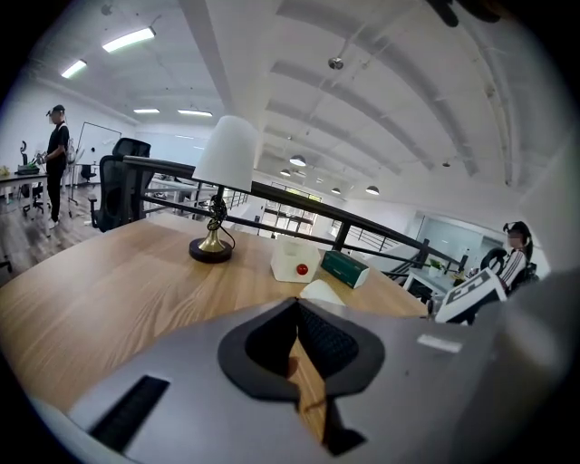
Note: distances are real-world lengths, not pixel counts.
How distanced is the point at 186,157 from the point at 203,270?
19.426 feet

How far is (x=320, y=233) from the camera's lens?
621.2 cm

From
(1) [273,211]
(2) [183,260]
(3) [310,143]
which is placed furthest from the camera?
(1) [273,211]

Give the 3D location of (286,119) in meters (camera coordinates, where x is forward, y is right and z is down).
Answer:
(3.519, -0.152, -3.486)

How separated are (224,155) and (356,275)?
515 millimetres

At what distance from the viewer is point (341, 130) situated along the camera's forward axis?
11.159 feet

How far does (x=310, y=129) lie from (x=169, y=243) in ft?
15.78

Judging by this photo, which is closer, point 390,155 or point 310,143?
point 390,155

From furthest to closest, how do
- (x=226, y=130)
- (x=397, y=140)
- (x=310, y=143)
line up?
(x=310, y=143) → (x=397, y=140) → (x=226, y=130)

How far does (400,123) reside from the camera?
2292 millimetres

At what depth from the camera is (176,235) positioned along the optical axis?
0.40 metres

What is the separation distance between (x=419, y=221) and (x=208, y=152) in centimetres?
636.7

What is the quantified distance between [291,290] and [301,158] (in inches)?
159.27

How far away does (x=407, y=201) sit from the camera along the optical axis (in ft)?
14.00

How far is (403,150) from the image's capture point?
3.10m

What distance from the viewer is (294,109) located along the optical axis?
309.2cm

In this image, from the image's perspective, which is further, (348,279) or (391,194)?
(391,194)

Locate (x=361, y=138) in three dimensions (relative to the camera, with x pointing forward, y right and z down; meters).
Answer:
(3.415, 2.102, -2.850)

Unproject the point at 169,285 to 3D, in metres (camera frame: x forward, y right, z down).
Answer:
(0.211, -0.247, 0.107)

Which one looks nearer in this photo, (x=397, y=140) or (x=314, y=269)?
(x=314, y=269)

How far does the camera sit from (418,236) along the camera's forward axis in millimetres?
4231

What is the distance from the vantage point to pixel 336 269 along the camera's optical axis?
484 millimetres

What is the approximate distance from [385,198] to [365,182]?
3.912ft
